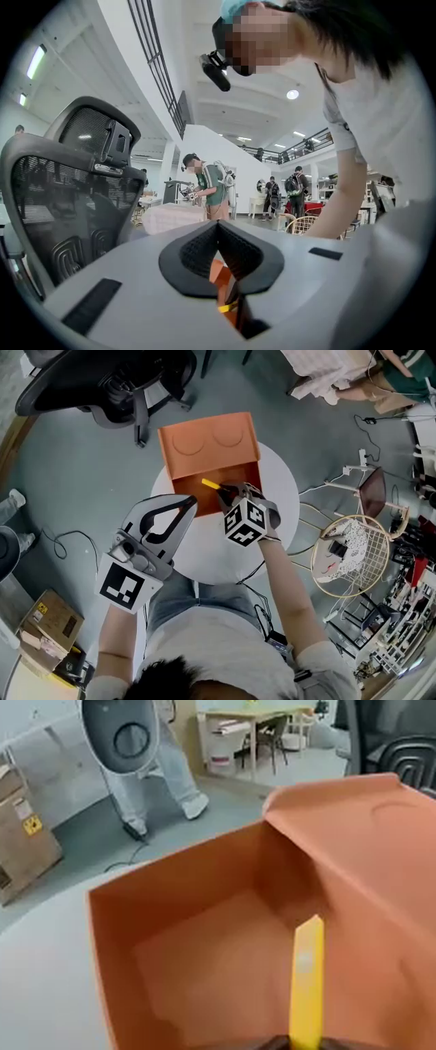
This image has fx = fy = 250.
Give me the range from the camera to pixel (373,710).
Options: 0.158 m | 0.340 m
0.340 m
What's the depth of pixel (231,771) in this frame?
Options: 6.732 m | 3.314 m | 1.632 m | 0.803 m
3.314 m
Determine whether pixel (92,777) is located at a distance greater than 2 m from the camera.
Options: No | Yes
Yes
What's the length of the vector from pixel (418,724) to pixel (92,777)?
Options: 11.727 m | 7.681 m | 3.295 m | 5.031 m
3.295 m
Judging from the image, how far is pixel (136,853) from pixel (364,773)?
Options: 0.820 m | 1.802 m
1.802 m
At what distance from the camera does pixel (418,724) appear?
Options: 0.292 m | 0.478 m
0.292 m
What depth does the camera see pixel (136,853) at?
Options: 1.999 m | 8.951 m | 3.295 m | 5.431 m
1.999 m
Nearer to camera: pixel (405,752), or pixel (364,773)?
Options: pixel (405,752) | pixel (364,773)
pixel (405,752)
